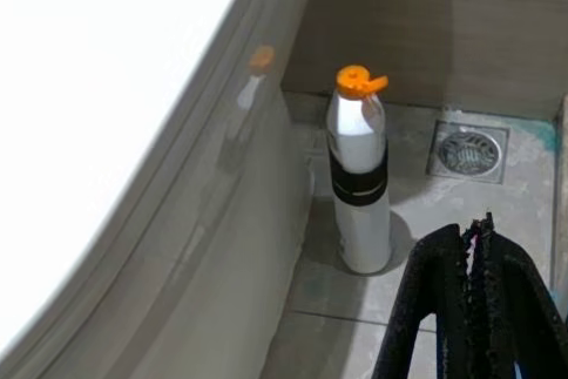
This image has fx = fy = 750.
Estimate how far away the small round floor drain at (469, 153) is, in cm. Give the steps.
Actual span ≈ 8.0 cm
Endpoints: (437, 153), (499, 153)
Span in the image = 499 - 437 = 62 px
Distance = focal length · actual span / span in the image = 750 · 8.0 / 62 = 96.8 cm
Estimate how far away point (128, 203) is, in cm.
38.4
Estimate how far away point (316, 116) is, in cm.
100.9
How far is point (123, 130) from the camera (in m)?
0.404
